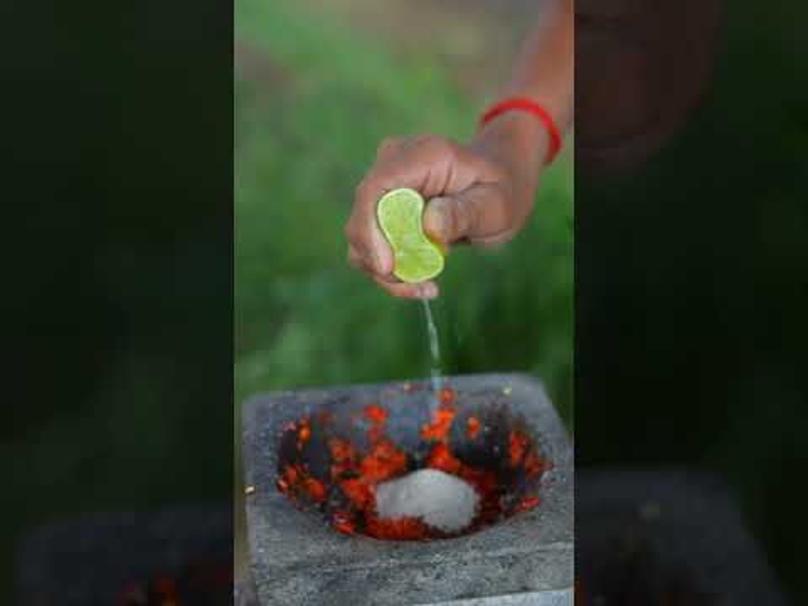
Operator: Let me know the length of the sliced lime at x=408, y=236.
Robot: 5.1 cm
Operator: Could you tell me how long the white salt pile is in the real world?
Robot: 5.8 cm
Operator: Depth reading at the white salt pile?
Robot: 90.2 cm
Operator: How far does the sliced lime at x=408, y=236 lie from the point of view of this shot?
Robot: 84.5 cm
